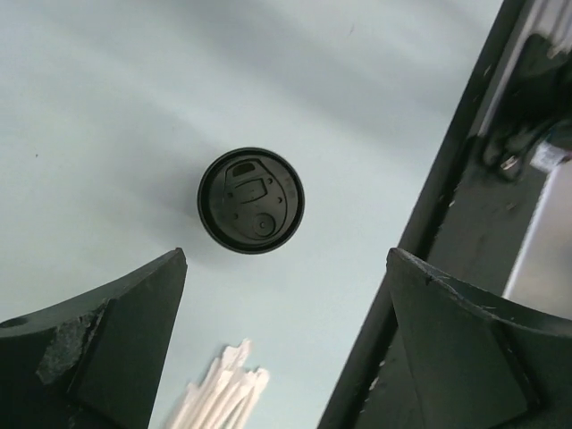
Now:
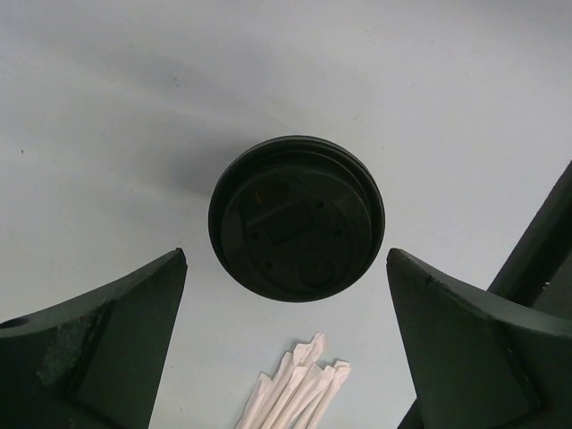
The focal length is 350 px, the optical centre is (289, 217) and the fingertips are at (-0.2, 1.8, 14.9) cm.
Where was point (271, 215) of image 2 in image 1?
[241, 183]
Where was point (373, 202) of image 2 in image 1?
[298, 188]
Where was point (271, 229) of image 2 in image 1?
[240, 192]
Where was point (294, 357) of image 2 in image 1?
[223, 361]
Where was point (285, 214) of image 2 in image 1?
[250, 184]
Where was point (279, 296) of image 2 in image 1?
[239, 241]
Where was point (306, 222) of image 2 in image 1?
[261, 191]
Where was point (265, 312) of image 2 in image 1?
[202, 318]
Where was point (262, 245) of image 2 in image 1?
[234, 202]
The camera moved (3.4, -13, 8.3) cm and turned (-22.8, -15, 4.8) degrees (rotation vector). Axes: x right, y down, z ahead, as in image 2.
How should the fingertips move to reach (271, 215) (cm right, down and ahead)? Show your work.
Same point in image 1: (241, 183)
Lens distortion: small
With the camera's turn undone = (241, 183) rotated by (22.8, 15, -4.8) degrees = (325, 29)
Parallax in y = 29 - 215 = -186 px
Pixels from centre = 29 - 217 = -188 px
Depth = (focal length * move down - pixels from centre * move ahead) / parallax = (350 * (-13) - (-188) * 8.3) / (-186) = (-4550 - (-1560.4)) / (-186) = -2989.6 / (-186) = 16.1 cm
Right of the camera = (x - centre x) * depth / focal length = (271 - 289) * 16.1 / 350 = -0.8 cm
Down from the camera = (y - centre y) * depth / focal length = (215 - 217) * 16.1 / 350 = -0.1 cm
Offset = (right, down, depth) - fingertips = (-0.8, -0.1, 16.1) - (-0.2, 1.8, 14.9) = (-0.6, -1.9, 1.2) cm
Between the fingers? no
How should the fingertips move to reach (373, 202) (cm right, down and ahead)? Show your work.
Same point in image 1: (298, 188)
Lens distortion: small
With the camera's turn undone = (298, 188) rotated by (22.8, 15, -4.8) degrees = (391, 24)
Parallax in y = 24 - 202 = -178 px
Pixels from centre = 24 - 217 = -193 px
Depth = (focal length * move down - pixels from centre * move ahead) / parallax = (350 * (-13) - (-193) * 8.3) / (-178) = (-4550 - (-1601.9)) / (-178) = -2948.1 / (-178) = 16.6 cm
Right of the camera = (x - centre x) * depth / focal length = (373 - 289) * 16.6 / 350 = 4.0 cm
Down from the camera = (y - centre y) * depth / focal length = (202 - 217) * 16.6 / 350 = -0.7 cm
Offset = (right, down, depth) - fingertips = (4.0, -0.7, 16.6) - (-0.2, 1.8, 14.9) = (4.2, -2.5, 1.7) cm
Between the fingers? no
